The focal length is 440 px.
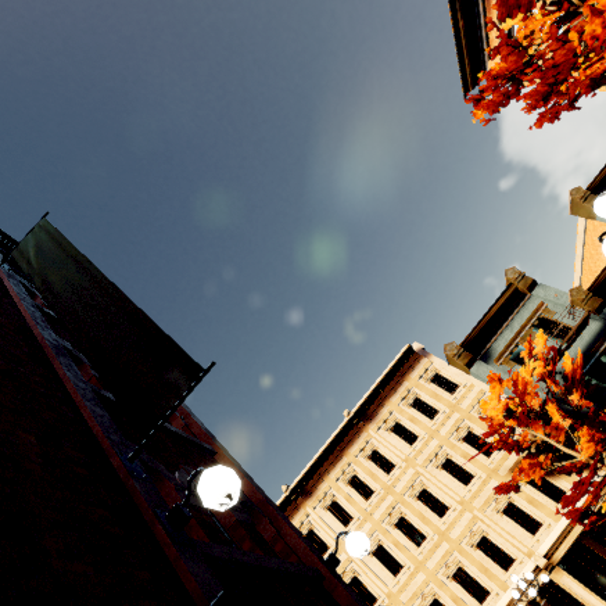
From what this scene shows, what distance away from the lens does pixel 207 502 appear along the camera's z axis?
2.88 m

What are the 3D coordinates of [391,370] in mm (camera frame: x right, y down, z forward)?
(4593, 3663, 23130)

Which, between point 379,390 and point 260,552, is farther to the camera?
point 379,390

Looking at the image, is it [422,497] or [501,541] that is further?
[422,497]

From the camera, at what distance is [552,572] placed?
16095 millimetres

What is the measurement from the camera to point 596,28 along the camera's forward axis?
981cm

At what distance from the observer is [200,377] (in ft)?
12.0

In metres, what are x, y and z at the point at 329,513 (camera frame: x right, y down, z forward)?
(1.29, 10.40, 20.80)

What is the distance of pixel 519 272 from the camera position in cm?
2267

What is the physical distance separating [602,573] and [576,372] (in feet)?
24.0

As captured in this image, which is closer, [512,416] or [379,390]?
[512,416]

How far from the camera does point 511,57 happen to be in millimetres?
12046

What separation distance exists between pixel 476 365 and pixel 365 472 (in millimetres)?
7387

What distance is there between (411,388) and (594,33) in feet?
53.0

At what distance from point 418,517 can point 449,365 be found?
766 centimetres

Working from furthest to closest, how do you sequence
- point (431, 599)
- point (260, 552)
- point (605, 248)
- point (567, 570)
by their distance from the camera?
point (431, 599), point (567, 570), point (260, 552), point (605, 248)

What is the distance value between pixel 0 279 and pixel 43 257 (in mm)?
696

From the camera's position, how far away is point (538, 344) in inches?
737

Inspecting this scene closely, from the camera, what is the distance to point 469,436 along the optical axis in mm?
20313

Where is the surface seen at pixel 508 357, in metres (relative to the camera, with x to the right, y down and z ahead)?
(9.64, 2.69, 21.32)

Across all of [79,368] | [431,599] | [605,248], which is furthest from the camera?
[431,599]

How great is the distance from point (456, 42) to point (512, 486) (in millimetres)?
17590

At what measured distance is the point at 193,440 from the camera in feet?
20.4
